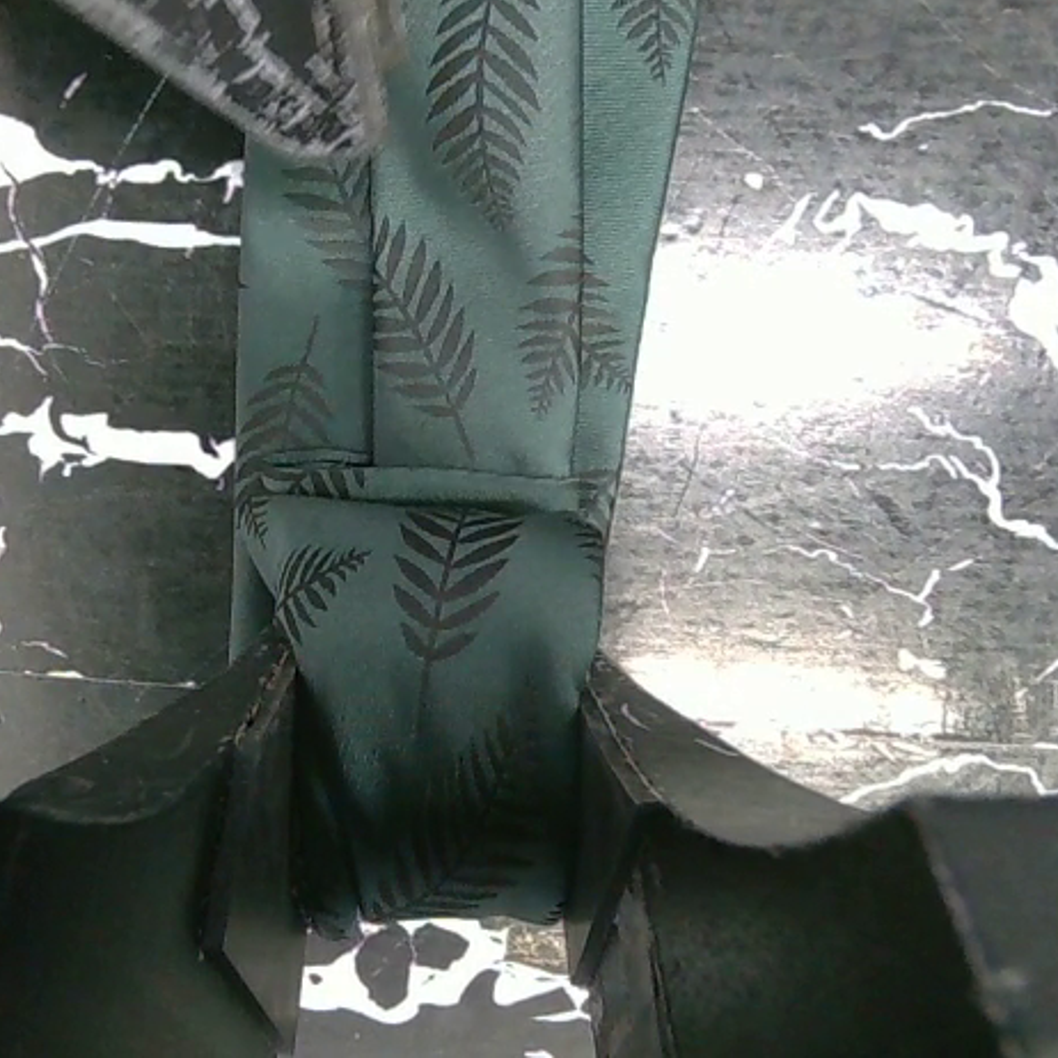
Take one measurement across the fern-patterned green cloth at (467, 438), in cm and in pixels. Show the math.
Physical size: about 6.3 cm
Opposite edges: (239, 404), (619, 461)
Size in pixels = sqrt((619 - 239)^2 + (461 - 404)^2) = 384 px
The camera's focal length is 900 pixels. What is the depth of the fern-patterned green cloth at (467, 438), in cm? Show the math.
Distance = focal length * physical size / size in pixels = 900 * 6.3 / 384 = 14.8 cm
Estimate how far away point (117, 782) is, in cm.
7.4
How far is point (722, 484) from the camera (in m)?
0.151
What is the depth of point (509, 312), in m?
0.139
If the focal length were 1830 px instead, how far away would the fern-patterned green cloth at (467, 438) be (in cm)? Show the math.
Distance = focal length * physical size / size in pixels = 1830 * 6.3 / 384 = 30.0 cm
